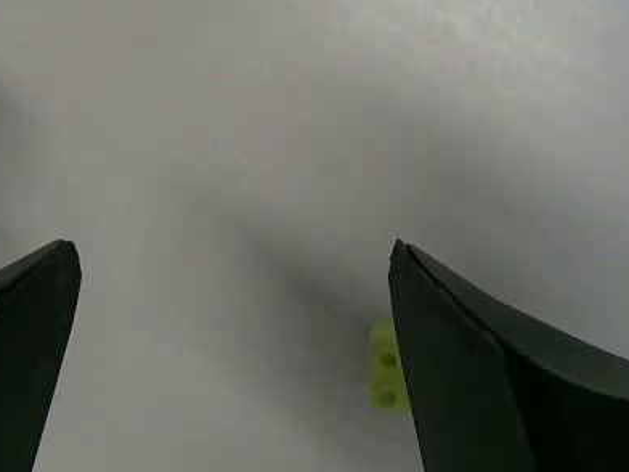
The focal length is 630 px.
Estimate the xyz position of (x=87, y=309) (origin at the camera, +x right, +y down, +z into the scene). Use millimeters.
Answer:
(-113, 36, 307)

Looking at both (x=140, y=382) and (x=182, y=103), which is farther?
(x=140, y=382)

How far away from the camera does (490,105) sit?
0.242m

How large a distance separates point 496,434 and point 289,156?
18.8 centimetres

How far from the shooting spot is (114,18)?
268 mm

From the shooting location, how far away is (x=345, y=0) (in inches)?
9.62

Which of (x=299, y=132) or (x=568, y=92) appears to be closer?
(x=568, y=92)

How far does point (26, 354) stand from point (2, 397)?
0.012 meters

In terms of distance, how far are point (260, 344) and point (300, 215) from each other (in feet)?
0.207

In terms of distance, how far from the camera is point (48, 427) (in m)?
0.330

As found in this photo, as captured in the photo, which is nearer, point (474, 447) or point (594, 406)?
point (594, 406)

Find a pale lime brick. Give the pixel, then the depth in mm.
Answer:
(387, 365), 258 mm

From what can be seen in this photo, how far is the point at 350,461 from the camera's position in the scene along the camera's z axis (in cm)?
29.1

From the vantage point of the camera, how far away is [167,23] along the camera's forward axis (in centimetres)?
26.4

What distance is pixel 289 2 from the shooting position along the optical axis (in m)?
0.250

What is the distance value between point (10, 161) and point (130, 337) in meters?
0.106

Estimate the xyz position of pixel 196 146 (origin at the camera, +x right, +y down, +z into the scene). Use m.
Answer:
(-0.052, -0.040, 0.274)

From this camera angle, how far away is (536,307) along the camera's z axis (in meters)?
0.256
